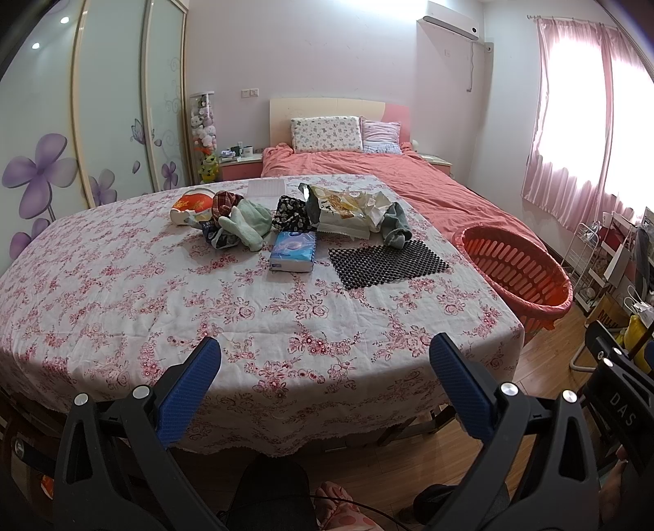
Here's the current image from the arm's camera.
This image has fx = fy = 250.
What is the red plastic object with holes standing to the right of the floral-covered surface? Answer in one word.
Basket

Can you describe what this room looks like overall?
It is a bright bedroom with a bed against the far wall, wardrobe doors decorated with purple flowers on the left and a curtained window on the right. In front is a large surface covered by a floral cloth, with a small pile of clothes and packages on it. Dark gripper arms with blue pads reach in from the bottom of the view.

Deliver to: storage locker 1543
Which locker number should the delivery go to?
Locker 1543

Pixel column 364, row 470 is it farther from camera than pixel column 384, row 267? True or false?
true

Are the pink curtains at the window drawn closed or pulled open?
Drawn closed

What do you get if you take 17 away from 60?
Taking 17 away from 60 leaves 43.

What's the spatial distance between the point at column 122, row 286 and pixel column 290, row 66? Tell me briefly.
Best guess: 2.64 m.

